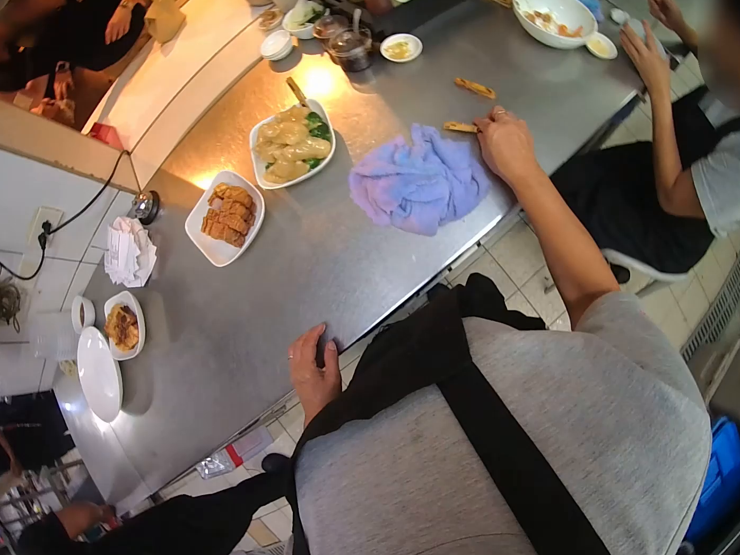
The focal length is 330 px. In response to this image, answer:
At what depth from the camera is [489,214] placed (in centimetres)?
46.0

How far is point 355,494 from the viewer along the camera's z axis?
0.194 m

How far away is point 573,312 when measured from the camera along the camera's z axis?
0.348 m

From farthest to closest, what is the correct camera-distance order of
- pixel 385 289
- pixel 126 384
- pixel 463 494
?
pixel 126 384 → pixel 385 289 → pixel 463 494

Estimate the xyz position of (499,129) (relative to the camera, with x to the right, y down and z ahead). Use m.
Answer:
(0.176, -0.201, 0.386)

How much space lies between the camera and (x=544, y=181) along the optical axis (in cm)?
37.0

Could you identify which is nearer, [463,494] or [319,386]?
[463,494]

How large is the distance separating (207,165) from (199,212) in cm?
13.9

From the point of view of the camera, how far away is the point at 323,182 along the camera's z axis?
0.529 metres

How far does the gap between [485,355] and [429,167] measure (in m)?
0.322

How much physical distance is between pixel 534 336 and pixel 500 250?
1080mm

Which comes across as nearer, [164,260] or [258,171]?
[258,171]

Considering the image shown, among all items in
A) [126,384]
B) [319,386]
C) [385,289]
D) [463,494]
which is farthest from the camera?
[126,384]

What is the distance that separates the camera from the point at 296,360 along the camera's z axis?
1.498 feet

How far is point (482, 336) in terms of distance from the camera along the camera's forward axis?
238mm

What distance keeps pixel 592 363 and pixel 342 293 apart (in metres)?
0.384

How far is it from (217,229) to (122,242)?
0.268 m

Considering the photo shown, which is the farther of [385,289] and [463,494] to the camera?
[385,289]

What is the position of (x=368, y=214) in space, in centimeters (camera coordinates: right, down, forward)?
(-0.3, -9.8, 49.9)

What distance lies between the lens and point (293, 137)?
1.493 feet

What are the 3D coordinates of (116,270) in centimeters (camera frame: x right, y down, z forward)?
(-55.5, -1.7, 55.4)

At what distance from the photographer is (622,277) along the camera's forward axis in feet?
2.823

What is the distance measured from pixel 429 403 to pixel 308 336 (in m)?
0.282
